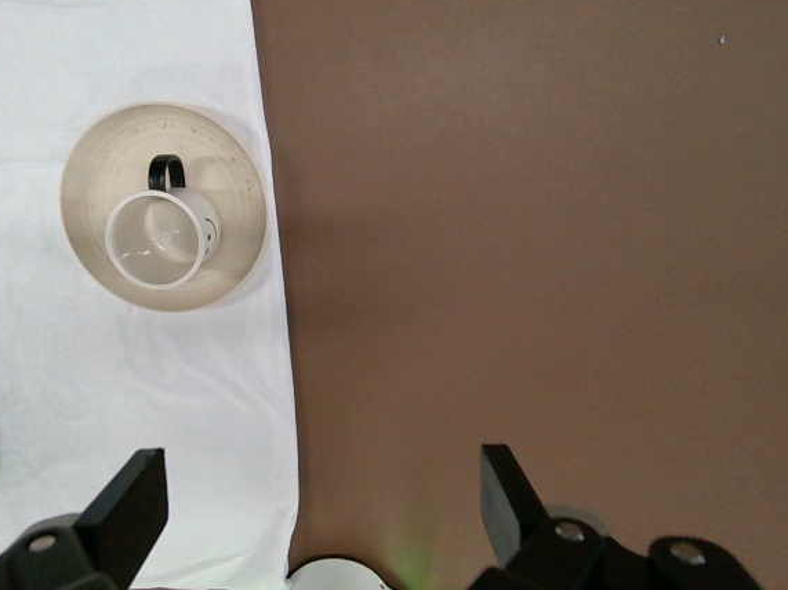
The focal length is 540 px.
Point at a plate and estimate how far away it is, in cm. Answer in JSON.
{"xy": [109, 161], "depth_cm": 57.5}
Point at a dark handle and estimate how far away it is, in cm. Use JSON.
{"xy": [164, 163], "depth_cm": 52.1}
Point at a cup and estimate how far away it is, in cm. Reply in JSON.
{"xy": [160, 230], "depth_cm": 59.3}
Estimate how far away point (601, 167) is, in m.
0.57
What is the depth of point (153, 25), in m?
0.55
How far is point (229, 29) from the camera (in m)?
0.55
